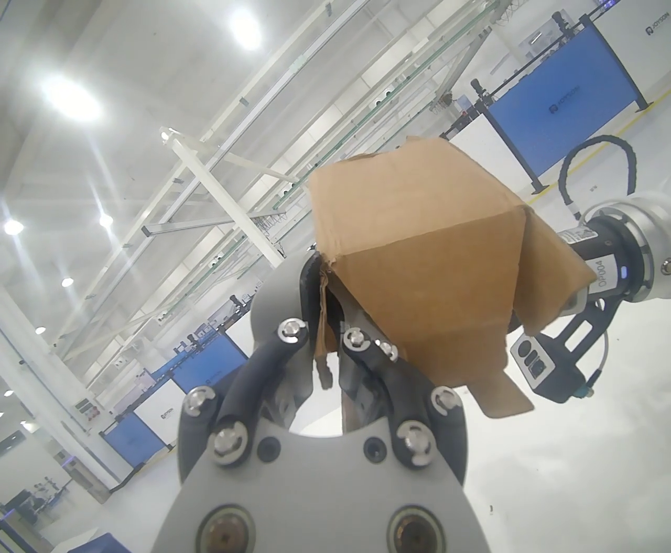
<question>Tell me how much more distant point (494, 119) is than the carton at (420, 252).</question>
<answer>About 248 cm.</answer>
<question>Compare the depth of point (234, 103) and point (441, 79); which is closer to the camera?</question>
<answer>Point (234, 103).</answer>
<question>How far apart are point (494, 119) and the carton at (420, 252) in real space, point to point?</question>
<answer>About 349 cm.</answer>
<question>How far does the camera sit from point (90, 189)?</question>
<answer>About 383 cm.</answer>
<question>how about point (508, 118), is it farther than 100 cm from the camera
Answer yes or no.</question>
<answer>Yes.</answer>
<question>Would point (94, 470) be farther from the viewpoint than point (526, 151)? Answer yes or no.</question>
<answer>Yes.</answer>
